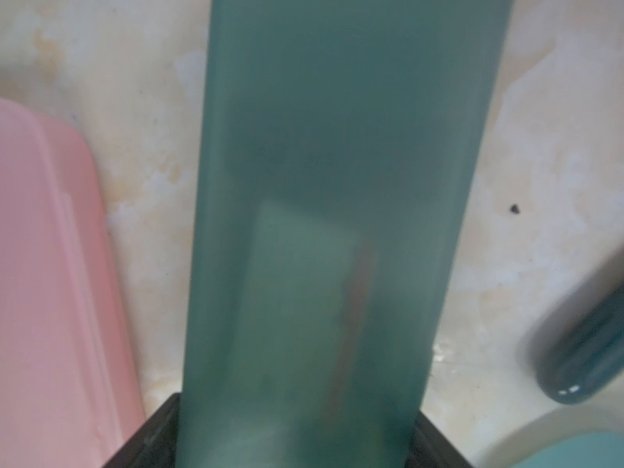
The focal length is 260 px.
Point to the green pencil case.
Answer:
(323, 203)

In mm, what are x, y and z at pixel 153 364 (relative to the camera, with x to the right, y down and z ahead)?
(-66, 51, 101)

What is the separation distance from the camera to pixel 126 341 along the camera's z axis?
0.098 meters

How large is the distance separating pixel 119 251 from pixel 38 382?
0.068 meters

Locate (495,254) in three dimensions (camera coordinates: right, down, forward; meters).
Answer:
(0.063, 0.007, 0.097)

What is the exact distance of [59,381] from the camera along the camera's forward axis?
0.100m

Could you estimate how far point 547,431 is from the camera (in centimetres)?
10.4

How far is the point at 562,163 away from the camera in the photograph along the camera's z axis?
0.093 meters

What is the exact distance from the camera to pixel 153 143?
93 millimetres

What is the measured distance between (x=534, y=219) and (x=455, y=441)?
83 millimetres

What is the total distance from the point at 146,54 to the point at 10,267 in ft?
0.311

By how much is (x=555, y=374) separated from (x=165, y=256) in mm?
145

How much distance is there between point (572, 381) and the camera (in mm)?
93

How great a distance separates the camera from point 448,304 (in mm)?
99

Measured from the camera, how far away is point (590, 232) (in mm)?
96
